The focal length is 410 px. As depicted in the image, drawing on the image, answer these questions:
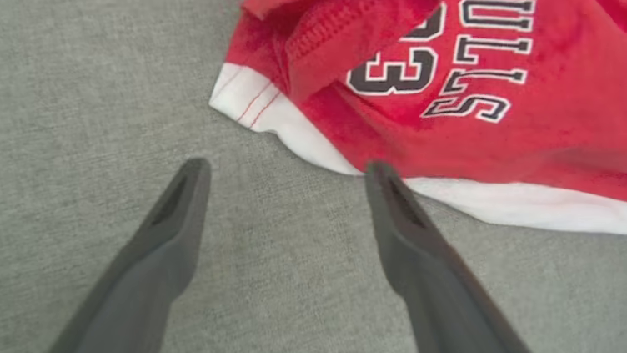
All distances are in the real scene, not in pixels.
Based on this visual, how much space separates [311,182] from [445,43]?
0.240 feet

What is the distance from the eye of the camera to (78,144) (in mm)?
145

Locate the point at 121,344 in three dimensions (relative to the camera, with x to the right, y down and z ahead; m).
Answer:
(-0.029, 0.026, 0.064)

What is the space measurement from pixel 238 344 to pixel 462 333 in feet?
0.371

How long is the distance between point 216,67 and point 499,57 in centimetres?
10.5

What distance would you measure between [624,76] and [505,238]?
3.48 inches

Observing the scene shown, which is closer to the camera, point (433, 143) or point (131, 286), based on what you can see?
point (131, 286)

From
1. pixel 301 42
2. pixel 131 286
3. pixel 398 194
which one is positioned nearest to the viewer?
pixel 131 286

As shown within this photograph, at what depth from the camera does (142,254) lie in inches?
2.96

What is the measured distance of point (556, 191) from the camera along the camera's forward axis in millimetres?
197

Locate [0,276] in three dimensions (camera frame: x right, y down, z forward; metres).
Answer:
(-0.104, 0.034, 0.135)

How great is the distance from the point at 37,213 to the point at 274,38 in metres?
0.106

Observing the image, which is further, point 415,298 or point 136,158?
point 136,158

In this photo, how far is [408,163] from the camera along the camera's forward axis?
0.155m

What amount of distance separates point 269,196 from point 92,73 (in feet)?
0.269

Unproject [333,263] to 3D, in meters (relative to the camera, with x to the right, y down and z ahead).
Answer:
(0.008, 0.035, 0.172)

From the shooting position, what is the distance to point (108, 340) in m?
0.063

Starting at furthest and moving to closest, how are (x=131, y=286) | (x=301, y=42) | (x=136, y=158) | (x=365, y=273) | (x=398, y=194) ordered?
(x=365, y=273), (x=136, y=158), (x=301, y=42), (x=398, y=194), (x=131, y=286)

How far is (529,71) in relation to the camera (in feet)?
0.454

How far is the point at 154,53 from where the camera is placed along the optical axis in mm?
157

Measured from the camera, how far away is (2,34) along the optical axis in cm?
14.2

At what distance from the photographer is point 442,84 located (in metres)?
0.141

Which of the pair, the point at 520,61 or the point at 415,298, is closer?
the point at 415,298
